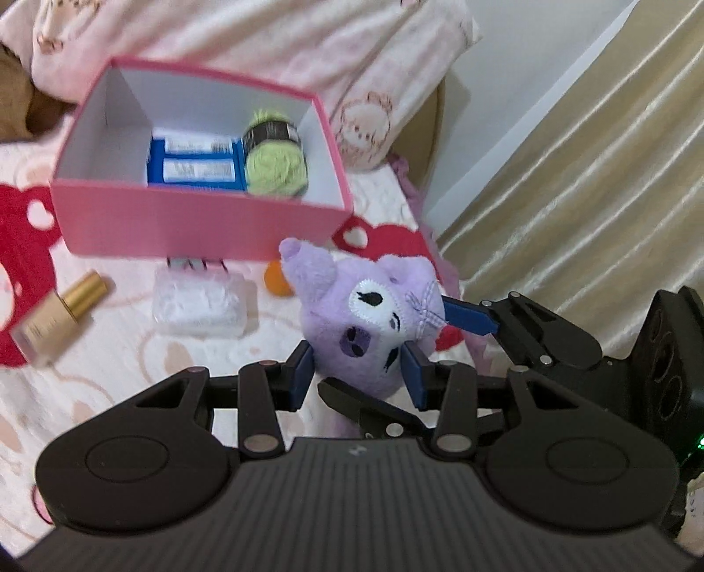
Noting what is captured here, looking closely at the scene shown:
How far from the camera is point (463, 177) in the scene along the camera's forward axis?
99.7 centimetres

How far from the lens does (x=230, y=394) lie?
88 millimetres

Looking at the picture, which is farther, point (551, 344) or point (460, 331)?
point (460, 331)

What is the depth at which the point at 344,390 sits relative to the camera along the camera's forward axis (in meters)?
0.143

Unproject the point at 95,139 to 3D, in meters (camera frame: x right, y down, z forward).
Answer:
(-0.306, -0.156, 0.273)

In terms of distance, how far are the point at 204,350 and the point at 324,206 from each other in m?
0.176

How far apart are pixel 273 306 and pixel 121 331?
163 millimetres

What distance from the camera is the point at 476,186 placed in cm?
96.8

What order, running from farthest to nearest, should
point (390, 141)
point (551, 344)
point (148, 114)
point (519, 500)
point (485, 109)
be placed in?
1. point (485, 109)
2. point (390, 141)
3. point (148, 114)
4. point (551, 344)
5. point (519, 500)

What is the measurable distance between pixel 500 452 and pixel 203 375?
8.2 cm

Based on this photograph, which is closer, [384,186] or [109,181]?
[109,181]

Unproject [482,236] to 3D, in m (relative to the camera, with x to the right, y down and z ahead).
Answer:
(0.313, -0.086, 0.763)

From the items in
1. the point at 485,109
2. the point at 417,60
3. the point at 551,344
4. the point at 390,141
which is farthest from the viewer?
the point at 485,109

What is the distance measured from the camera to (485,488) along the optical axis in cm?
4.6

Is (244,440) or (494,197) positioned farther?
(494,197)

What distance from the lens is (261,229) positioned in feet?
1.000

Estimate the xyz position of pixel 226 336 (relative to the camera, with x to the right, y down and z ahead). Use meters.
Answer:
(-0.124, 0.062, 0.296)

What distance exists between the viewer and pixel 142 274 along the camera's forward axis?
0.914ft

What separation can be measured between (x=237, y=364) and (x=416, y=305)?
20.0 cm

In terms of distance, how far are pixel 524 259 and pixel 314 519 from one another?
0.794 metres

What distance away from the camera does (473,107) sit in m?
0.762

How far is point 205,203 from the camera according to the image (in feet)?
0.801

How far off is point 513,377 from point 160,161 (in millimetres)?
401
